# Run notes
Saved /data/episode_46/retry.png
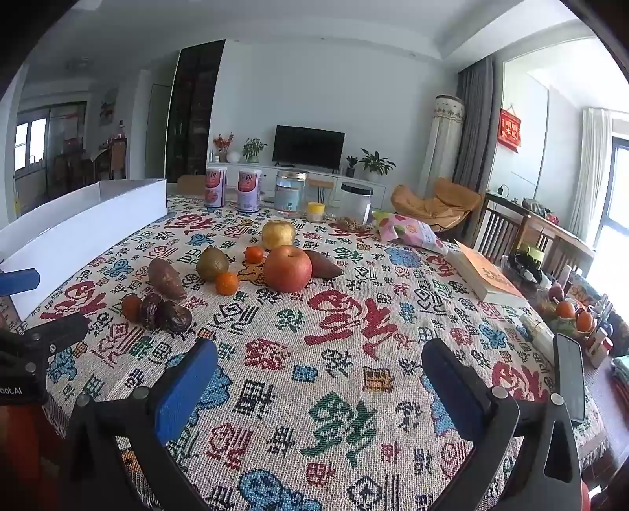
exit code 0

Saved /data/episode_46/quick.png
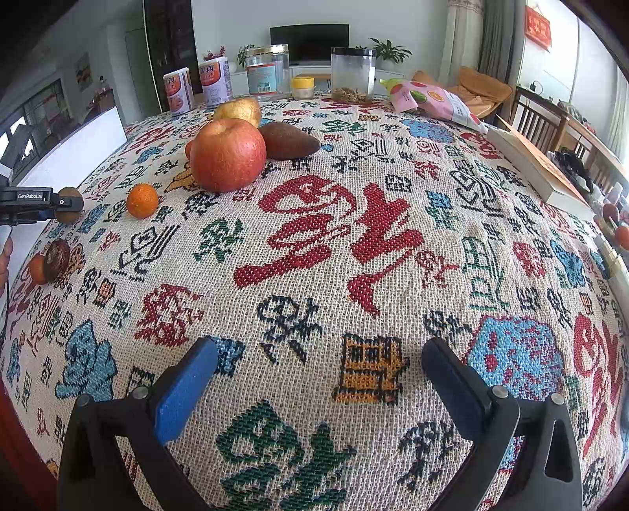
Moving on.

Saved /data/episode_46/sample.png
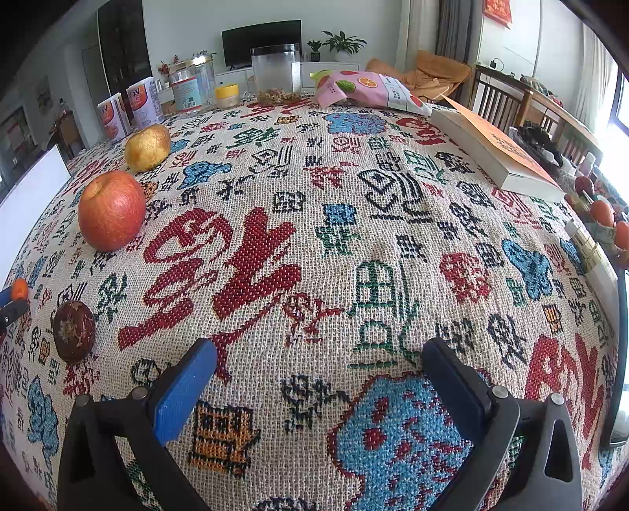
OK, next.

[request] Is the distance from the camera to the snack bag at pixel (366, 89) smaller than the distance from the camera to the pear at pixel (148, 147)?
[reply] no
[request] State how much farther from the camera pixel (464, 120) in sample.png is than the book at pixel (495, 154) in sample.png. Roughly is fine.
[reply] approx. 3 in
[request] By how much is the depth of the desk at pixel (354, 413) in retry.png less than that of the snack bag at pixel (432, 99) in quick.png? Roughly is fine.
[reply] 5 in
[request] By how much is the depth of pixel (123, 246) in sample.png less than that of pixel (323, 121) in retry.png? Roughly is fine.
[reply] 97 in
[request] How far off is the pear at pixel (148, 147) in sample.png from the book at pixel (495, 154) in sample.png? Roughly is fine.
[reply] approx. 16 in
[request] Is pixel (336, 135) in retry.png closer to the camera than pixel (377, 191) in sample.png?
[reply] no
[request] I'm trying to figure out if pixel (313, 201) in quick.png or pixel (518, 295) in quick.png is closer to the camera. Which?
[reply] pixel (518, 295) in quick.png
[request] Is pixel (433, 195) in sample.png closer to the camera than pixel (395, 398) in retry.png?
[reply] yes
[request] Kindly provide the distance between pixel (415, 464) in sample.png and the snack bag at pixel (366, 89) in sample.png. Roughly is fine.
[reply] approx. 17 in
